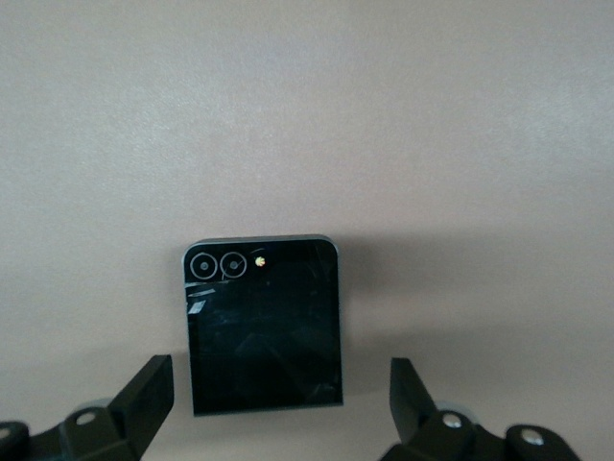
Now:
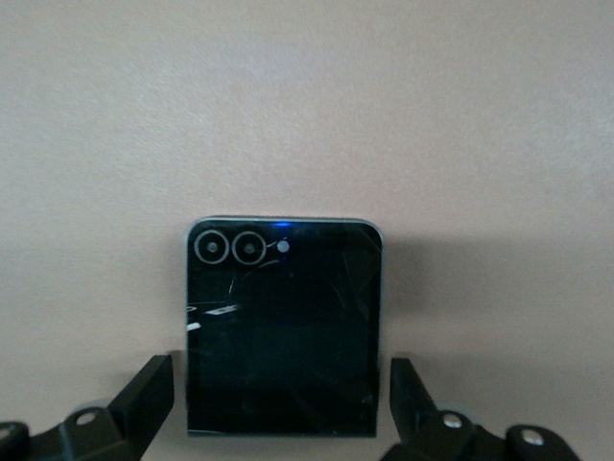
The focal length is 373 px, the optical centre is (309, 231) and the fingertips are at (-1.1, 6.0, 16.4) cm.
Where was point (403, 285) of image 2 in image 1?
[362, 276]
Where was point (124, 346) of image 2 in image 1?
[131, 344]
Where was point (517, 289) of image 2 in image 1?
[456, 276]
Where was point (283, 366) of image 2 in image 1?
[267, 353]
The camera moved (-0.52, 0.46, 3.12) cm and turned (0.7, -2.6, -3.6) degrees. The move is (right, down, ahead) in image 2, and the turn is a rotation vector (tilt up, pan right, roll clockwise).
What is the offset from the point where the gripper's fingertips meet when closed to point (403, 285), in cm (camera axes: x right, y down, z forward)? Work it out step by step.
In image 1: (362, 276)
Lens distortion: small
With the camera's turn undone = (362, 276) rotated by (-0.7, 2.6, 3.6) degrees = (376, 285)
Shift in x = 376 - 403 = -27 px
Pixels from centre = 376 - 309 = 67 px
Depth = (focal length * move right - pixels from centre * move ahead) / shift = (373 * (-0.52) - 67 * 3.12) / (-27) = (-193.96 - 209.04) / (-27) = -403 / (-27) = 14.9 cm
Right of the camera = (x - centre x) * depth / focal length = (403 - 309) * 14.9 / 373 = 3.8 cm
Down from the camera = (y - centre y) * depth / focal length = (285 - 231) * 14.9 / 373 = 2.2 cm
Offset = (right, down, depth) - fingertips = (3.8, 2.2, 14.9) - (-1.1, 6.0, 16.4) = (4.9, -3.8, -1.5) cm
Between the fingers? no
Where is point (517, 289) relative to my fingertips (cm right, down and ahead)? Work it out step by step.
In image 1: (456, 276)
Lens distortion: small
With the camera's turn undone = (456, 276) rotated by (-0.7, 2.6, 3.6) degrees = (473, 291)
Shift in x = 473 - 517 = -44 px
Pixels from centre = 473 - 309 = 164 px
Depth = (focal length * move right - pixels from centre * move ahead) / shift = (373 * (-0.52) - 164 * 3.12) / (-44) = (-193.96 - 511.68) / (-44) = -705.64 / (-44) = 16.0 cm
Right of the camera = (x - centre x) * depth / focal length = (517 - 309) * 16.0 / 373 = 8.9 cm
Down from the camera = (y - centre y) * depth / focal length = (289 - 231) * 16.0 / 373 = 2.5 cm
Offset = (right, down, depth) - fingertips = (8.9, 2.5, 16.0) - (-1.1, 6.0, 16.4) = (10.0, -3.5, -0.4) cm
Between the fingers? no
